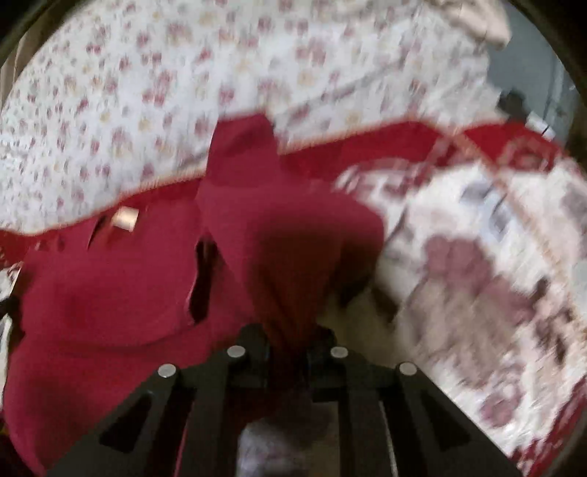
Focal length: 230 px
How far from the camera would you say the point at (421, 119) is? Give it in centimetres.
~24.5 centimetres.
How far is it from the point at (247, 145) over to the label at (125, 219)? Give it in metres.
~0.189 metres.
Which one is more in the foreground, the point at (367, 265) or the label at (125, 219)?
The point at (367, 265).
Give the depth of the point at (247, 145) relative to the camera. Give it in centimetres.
~28.2 centimetres.
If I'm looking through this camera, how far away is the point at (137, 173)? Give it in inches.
~11.8 inches.
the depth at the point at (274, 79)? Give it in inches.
~10.3 inches.
